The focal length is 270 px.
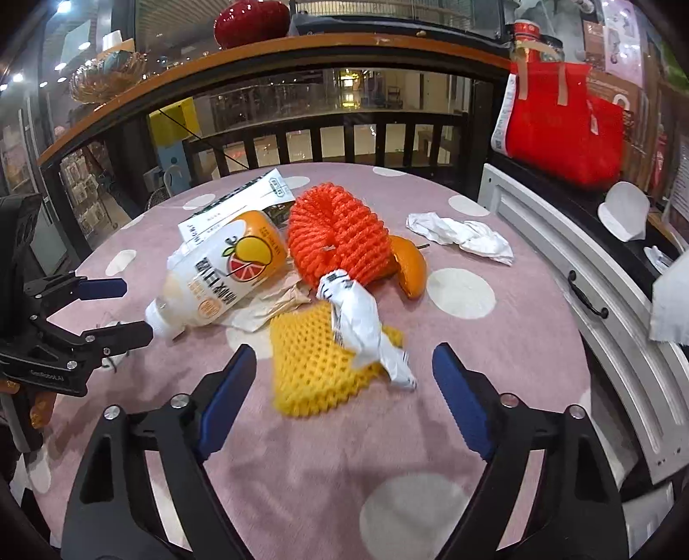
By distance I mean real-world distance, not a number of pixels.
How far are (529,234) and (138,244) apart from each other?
0.74 m

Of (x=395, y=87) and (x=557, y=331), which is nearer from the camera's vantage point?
(x=557, y=331)

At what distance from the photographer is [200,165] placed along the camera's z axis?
987mm

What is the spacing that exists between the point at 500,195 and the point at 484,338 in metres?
0.47

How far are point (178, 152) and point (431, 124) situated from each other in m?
1.15

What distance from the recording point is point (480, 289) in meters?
0.24

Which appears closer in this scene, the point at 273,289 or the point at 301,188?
the point at 273,289

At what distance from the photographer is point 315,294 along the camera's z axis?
23.5 cm

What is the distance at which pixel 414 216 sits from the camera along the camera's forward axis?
1.038 feet

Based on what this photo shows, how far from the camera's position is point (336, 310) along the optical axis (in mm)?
161

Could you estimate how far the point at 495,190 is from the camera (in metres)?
0.53

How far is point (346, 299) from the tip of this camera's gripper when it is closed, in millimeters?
38

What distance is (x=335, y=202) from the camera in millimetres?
188

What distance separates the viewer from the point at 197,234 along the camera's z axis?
0.23m

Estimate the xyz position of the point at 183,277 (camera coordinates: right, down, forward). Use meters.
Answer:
(-0.128, -0.001, 0.183)

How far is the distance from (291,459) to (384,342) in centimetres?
9.7

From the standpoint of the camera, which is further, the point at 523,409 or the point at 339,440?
the point at 339,440

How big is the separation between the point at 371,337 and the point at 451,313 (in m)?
0.10

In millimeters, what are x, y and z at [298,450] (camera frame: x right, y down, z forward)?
(-30, 109, 141)

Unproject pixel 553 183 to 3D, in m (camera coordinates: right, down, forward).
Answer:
(0.405, -0.187, 0.375)

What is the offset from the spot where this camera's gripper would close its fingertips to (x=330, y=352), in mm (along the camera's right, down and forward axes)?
(-11, 12, 43)

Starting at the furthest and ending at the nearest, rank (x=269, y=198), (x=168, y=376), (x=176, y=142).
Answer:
(x=176, y=142) > (x=269, y=198) > (x=168, y=376)

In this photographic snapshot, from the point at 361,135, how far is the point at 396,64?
16.83 inches

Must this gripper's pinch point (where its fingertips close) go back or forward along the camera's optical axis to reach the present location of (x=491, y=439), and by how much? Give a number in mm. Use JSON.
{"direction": "back", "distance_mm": 71}

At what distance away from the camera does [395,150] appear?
43.48 inches

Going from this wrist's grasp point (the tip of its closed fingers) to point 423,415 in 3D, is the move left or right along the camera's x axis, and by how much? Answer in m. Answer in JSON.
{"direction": "right", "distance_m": 0.051}

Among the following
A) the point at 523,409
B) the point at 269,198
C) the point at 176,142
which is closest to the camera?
the point at 523,409
